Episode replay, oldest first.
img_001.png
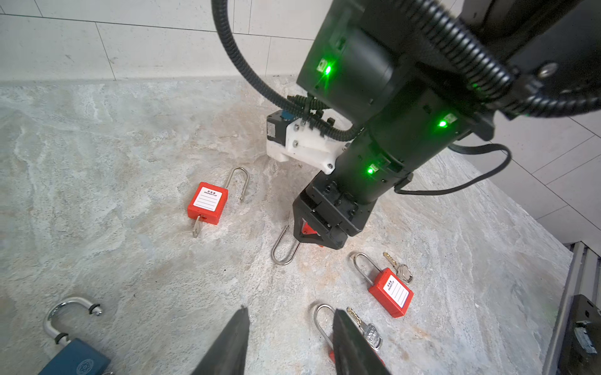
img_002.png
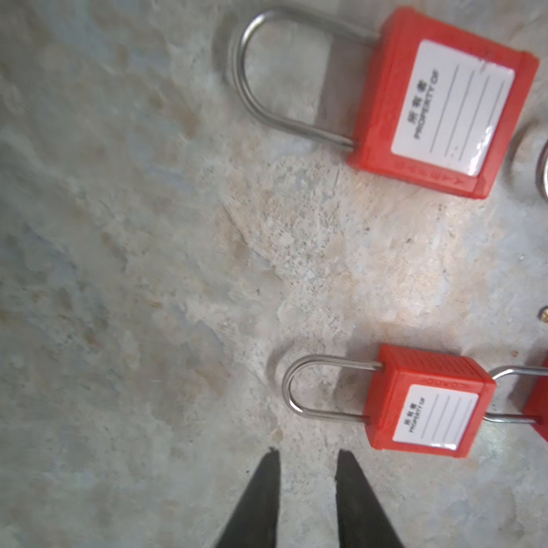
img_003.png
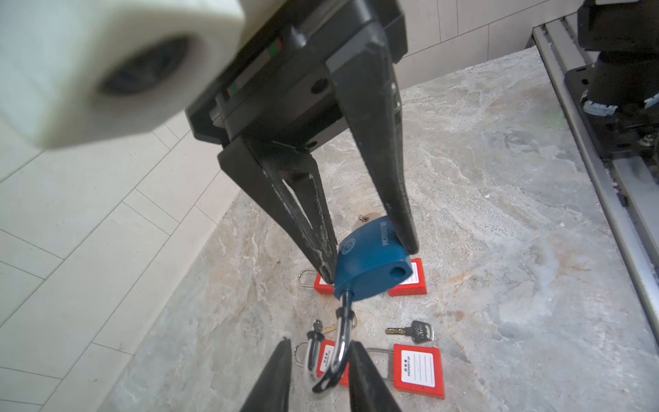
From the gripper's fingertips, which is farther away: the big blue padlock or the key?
key
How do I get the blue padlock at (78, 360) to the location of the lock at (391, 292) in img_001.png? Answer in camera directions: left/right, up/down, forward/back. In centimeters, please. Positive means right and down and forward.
[30.7, -0.7, 10.8]
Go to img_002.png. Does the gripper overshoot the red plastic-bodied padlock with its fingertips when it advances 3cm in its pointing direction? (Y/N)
N
